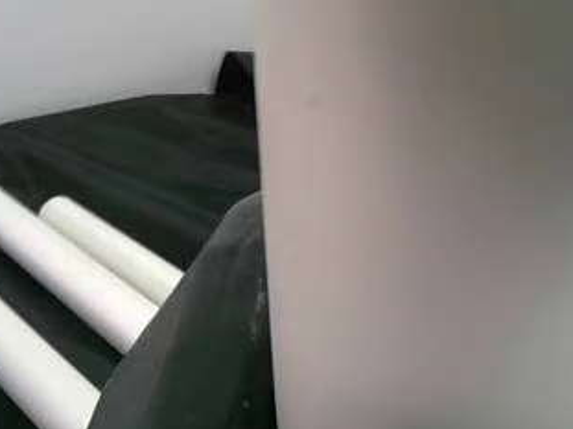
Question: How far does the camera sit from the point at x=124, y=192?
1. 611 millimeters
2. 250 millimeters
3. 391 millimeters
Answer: 1

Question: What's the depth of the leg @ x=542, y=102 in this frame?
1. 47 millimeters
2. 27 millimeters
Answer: 1

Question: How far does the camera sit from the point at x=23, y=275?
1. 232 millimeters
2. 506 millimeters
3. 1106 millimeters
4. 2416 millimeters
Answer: 2

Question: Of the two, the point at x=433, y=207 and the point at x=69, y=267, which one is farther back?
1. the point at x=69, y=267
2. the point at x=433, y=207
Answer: 1

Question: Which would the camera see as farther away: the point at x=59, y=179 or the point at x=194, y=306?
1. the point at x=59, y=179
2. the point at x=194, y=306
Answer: 1

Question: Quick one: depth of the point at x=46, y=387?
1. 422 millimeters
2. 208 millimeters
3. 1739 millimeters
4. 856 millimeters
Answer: 1

